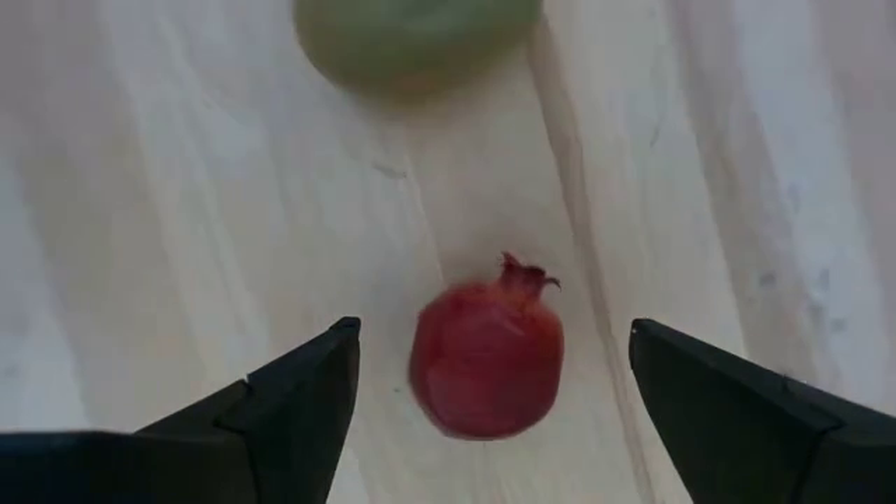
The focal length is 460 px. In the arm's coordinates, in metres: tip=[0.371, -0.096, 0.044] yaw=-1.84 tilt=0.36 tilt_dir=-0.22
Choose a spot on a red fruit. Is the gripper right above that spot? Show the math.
Red fruit: at (487, 360)
Spot straight below the gripper: (490, 328)
Error right in the image ~ -0.001 m
Error up in the image ~ -0.009 m
Image right, in the arm's axes = (cos(yaw), sin(yaw)) = (cos(-1.84), sin(-1.84)) = (-0.266, -0.964)
Image up, in the arm's axes = (-sin(yaw), cos(yaw)) = (0.964, -0.266)
Move = error right * image right + error up * image up = -0.001 * (-0.266, -0.964) + (-0.009) * (0.964, -0.266) = (-0.008, 0.003) m
Goal = tip + move = (0.371, -0.096) + (-0.008, 0.003) = (0.363, -0.093) m
Length of the move = sqrt((-0.008)**2 + 0.003**2) = 0.009 m
Lined up (within 0.02 m)? 0.009 < 0.02, so yes
